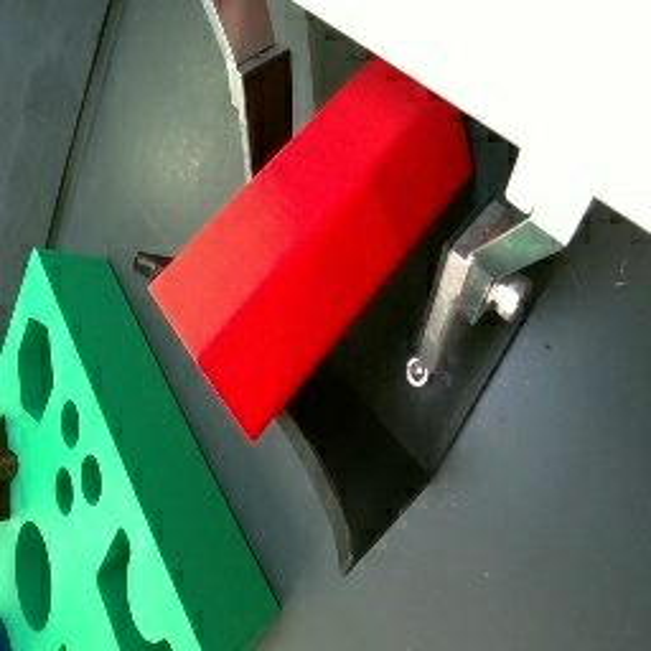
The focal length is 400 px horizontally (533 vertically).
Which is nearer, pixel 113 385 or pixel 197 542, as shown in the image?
pixel 197 542

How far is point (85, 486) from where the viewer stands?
22.8 cm

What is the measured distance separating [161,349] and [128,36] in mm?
177

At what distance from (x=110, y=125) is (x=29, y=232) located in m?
0.107

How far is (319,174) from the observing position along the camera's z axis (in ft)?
0.382

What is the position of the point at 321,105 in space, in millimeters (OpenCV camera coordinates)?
(2, -79, 187)

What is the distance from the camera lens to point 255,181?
0.119 m

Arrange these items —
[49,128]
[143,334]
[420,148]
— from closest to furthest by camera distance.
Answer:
[420,148], [143,334], [49,128]

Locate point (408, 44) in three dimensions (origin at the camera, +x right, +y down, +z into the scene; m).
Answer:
(0.018, -0.043, 0.081)

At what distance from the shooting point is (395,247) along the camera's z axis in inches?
4.96

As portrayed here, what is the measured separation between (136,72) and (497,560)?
0.317 metres

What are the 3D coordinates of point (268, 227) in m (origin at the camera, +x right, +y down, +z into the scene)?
(-0.014, -0.021, 0.112)

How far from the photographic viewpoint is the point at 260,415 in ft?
0.370

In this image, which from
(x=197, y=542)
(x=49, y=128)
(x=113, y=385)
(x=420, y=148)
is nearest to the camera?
(x=420, y=148)

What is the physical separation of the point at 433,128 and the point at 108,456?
20.0 cm

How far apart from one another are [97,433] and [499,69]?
0.228 meters

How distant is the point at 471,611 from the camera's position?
0.526 feet

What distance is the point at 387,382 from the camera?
0.173m

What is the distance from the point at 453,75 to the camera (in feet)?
0.248

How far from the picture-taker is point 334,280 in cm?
11.6

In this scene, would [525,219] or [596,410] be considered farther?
[596,410]

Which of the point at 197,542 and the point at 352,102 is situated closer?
the point at 352,102
